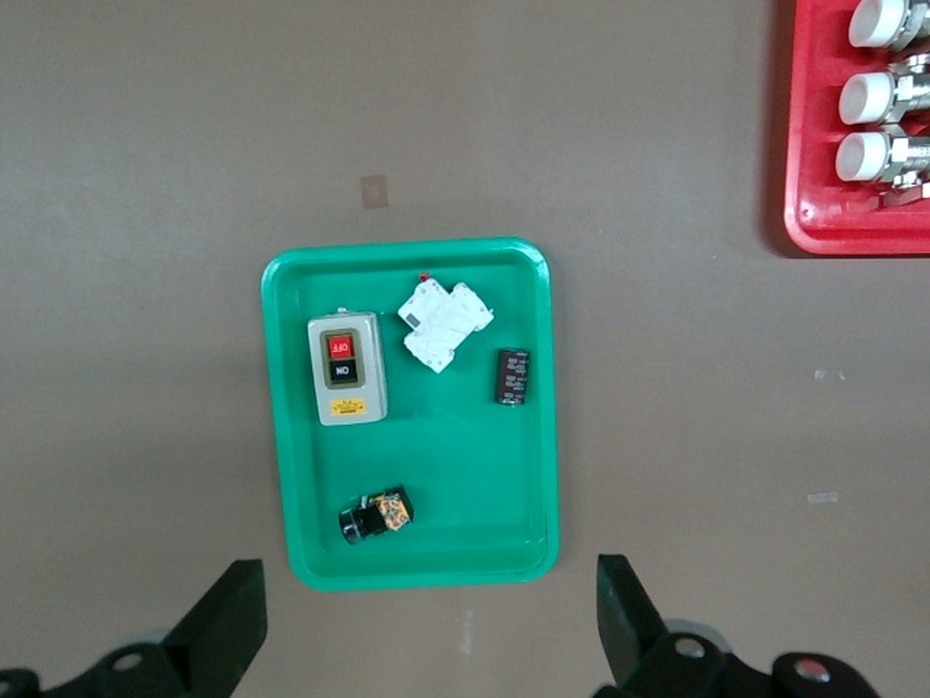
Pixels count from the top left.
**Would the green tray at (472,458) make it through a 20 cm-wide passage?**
Nope

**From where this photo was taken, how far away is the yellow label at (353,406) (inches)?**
~19.8 in

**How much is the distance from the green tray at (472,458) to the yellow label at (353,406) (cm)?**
~13.5 cm

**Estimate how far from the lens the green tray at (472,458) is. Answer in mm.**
~564 mm

